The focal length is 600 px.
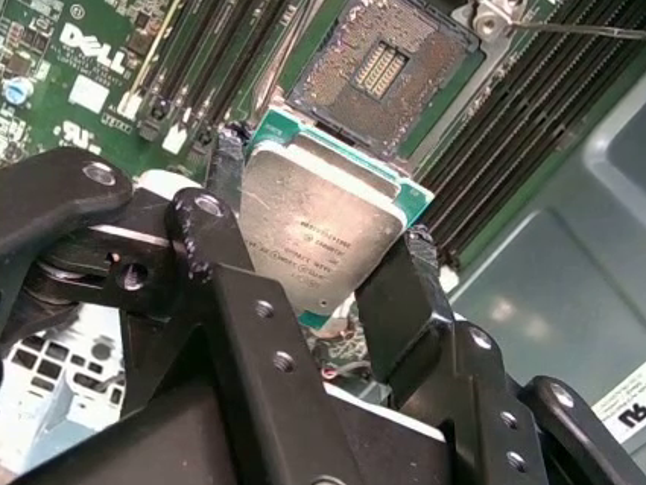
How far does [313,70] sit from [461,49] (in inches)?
2.24

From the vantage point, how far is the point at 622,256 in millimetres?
219

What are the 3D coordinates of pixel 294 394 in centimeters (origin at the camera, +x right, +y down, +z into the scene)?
(-0.4, 1.9, 7.5)

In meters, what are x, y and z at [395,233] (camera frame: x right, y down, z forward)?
(0.017, -0.002, 0.149)

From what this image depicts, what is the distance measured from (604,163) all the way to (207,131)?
0.527 feet

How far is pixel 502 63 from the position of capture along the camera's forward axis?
0.242 metres

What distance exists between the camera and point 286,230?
0.148m

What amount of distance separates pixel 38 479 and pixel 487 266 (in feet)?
0.815

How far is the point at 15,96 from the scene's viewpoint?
0.225 metres

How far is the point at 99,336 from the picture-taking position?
31.4 cm

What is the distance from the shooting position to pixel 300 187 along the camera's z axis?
144mm

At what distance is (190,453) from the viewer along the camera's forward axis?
0.068 metres

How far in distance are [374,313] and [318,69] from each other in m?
0.123

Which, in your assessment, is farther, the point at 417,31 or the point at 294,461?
the point at 417,31

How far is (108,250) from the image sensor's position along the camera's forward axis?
0.338 ft

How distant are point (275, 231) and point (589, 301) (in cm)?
13.1

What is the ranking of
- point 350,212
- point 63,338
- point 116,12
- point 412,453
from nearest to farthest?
point 412,453 < point 350,212 < point 116,12 < point 63,338

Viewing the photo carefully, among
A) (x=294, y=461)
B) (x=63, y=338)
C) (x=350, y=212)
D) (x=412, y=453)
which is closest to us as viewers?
(x=294, y=461)

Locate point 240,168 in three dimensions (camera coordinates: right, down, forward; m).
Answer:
(-0.019, -0.018, 0.141)

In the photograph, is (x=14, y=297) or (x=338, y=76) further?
(x=338, y=76)

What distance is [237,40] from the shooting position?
22.7 cm

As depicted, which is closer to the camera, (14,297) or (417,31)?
(14,297)

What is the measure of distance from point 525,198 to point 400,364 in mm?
168
